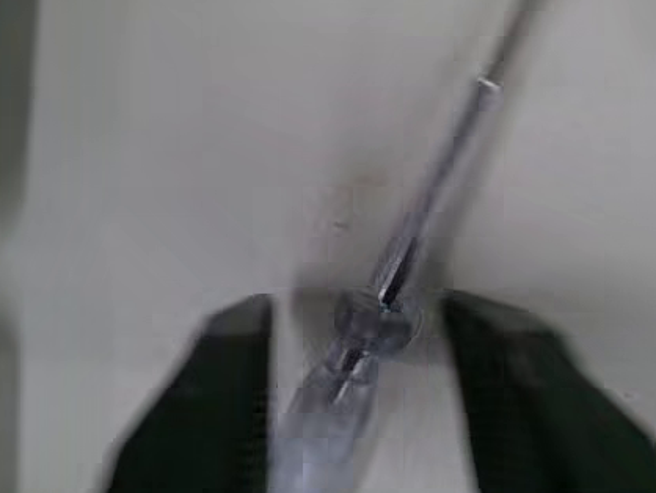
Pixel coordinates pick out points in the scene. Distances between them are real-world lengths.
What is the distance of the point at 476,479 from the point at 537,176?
0.05m

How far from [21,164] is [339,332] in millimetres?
64

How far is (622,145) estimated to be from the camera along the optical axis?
3.62 inches

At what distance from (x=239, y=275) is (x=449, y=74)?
0.05 metres

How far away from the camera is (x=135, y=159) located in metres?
0.11

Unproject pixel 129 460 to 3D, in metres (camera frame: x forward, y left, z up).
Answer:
(0.063, 0.021, -0.023)

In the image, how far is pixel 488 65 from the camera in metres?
0.10

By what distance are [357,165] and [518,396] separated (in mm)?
45

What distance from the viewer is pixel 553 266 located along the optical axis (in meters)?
0.10

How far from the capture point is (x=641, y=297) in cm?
9.4

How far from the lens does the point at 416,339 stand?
0.10 meters

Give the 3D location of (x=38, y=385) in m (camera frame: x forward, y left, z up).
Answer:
(0.113, 0.055, -0.026)

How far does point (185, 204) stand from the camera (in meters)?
0.10

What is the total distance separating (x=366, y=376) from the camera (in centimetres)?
10.1

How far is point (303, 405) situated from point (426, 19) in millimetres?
64

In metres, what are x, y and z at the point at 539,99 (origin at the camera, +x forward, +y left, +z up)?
(0.094, -0.032, 0.022)

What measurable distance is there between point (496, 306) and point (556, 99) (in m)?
0.03

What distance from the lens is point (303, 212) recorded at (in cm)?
10.1
